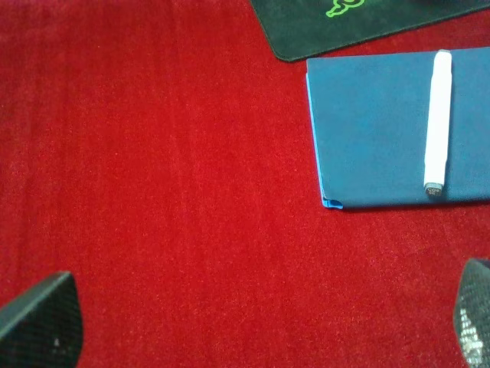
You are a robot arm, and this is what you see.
What's the approach distance from the fingertips to the slate-blue notebook? Roughly is fine. 0.28 m
Give the along-axis distance from the fingertip plane to the white pen. Roughly is fine. 0.28 m
Would you say the slate-blue notebook is left or right of the gripper? right
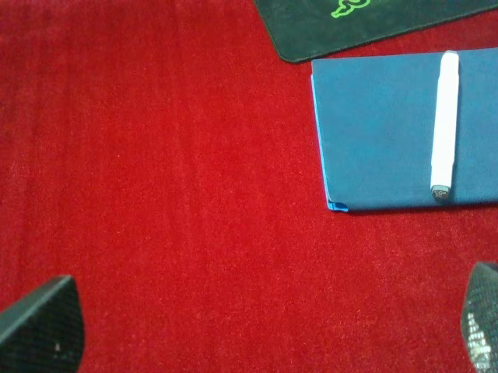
What's the approach distance from the fingertips to the notebook? Roughly is fine. 0.29 m
Give the along-axis distance from the fingertip plane to the pen. Roughly is fine. 0.28 m
Would you say the notebook is left or right of the gripper? right
